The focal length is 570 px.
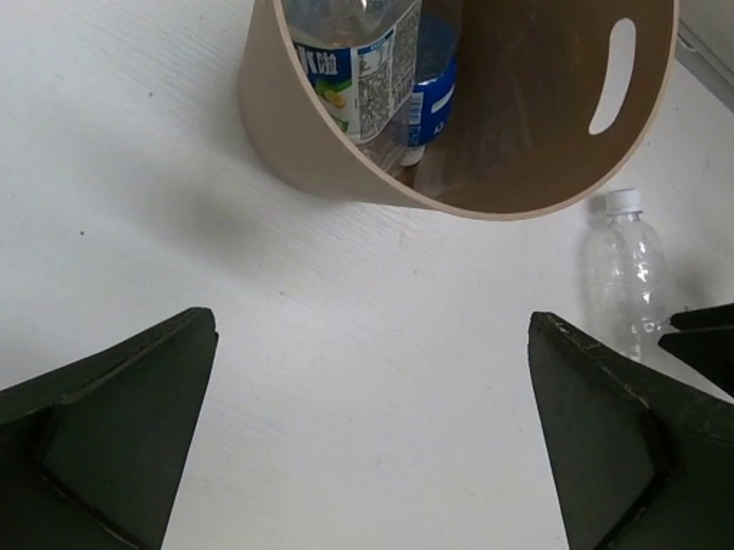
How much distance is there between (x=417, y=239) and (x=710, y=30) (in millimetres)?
399

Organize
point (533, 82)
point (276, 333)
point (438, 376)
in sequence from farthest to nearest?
point (438, 376), point (276, 333), point (533, 82)

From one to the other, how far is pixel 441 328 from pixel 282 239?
0.163m

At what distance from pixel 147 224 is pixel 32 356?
12.0cm

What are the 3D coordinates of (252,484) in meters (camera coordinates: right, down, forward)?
(-0.092, 0.169, 0.461)

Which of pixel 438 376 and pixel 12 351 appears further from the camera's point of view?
pixel 438 376

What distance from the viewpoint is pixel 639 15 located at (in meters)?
0.268

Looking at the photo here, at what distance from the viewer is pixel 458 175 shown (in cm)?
39.4

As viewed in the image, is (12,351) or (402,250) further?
(402,250)

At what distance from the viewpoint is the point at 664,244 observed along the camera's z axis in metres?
0.581

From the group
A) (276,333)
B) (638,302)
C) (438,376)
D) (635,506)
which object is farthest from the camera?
(638,302)

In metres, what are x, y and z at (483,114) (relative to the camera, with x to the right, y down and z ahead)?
(0.083, -0.115, 0.396)

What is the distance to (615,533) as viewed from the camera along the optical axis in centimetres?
9.3

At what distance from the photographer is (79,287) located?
1.336ft

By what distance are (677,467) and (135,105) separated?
1.381 ft

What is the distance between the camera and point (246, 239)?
0.442 metres

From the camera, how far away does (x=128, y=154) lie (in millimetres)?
410

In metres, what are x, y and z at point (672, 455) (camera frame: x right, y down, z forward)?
(0.041, 0.024, 0.074)

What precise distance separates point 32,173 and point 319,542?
36.5 centimetres

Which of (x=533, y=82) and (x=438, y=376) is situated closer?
(x=533, y=82)

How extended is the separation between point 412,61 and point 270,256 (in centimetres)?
20.6

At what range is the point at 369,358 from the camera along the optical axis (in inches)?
19.08

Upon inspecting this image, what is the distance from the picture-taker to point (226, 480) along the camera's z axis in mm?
454
